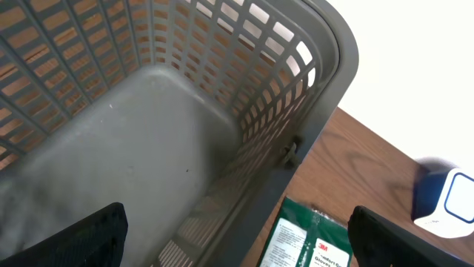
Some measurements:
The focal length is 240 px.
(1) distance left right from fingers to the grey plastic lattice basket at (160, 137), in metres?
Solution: 0.138 to the left
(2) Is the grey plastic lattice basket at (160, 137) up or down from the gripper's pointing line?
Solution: down
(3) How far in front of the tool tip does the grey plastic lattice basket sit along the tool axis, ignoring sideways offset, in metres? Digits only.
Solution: 0.306
